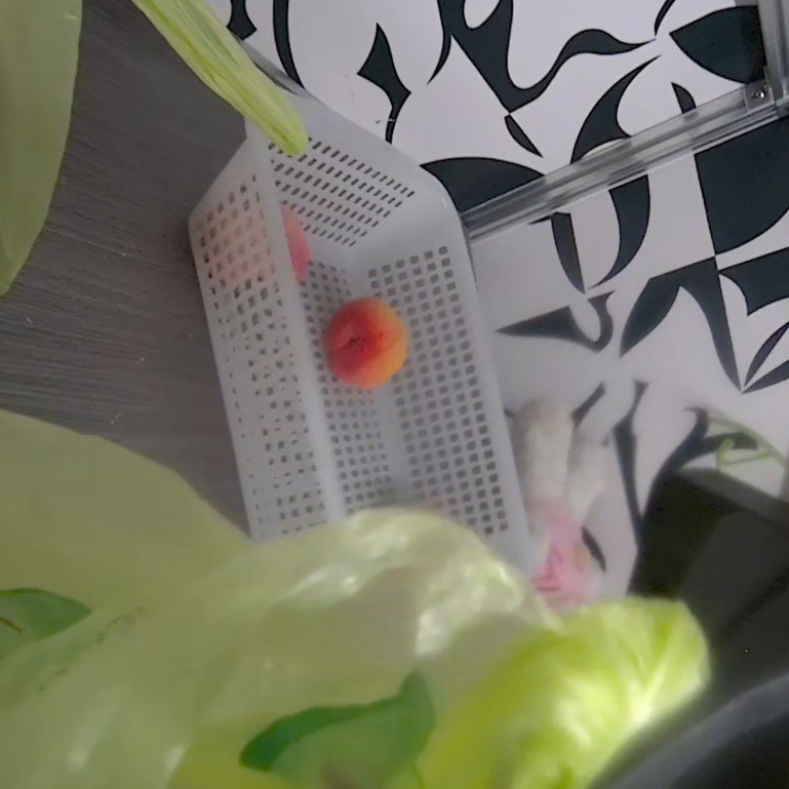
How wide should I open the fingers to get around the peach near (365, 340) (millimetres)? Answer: It's about 66 mm across.
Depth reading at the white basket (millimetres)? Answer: Close to 593 mm.
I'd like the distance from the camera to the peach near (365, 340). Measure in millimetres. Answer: Approximately 555 mm.
